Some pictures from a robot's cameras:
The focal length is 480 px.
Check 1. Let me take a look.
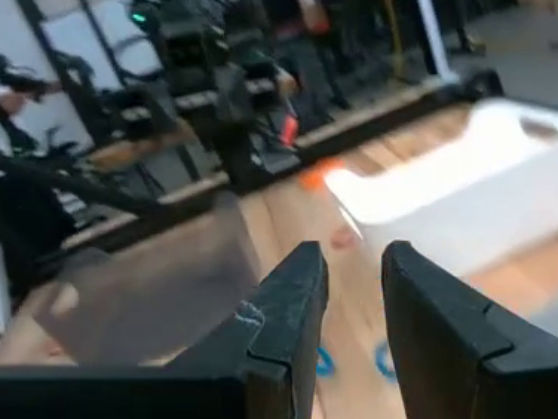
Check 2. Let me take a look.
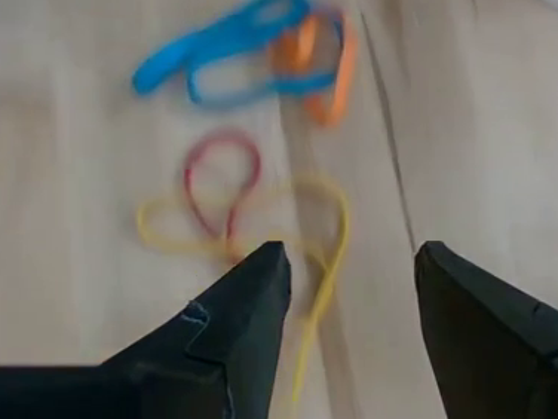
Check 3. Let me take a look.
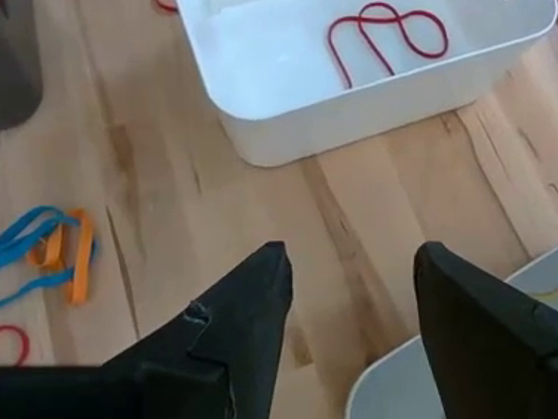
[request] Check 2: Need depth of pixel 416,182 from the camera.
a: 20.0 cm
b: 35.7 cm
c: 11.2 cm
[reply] a
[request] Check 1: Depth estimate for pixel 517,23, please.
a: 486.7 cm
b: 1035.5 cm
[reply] a
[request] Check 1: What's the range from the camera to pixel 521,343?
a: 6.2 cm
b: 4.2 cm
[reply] a
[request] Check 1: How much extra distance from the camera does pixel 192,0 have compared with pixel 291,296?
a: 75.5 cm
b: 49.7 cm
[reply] b
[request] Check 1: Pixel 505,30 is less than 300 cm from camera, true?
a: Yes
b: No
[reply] b
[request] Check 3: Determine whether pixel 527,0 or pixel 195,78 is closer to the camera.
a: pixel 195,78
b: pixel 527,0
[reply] b
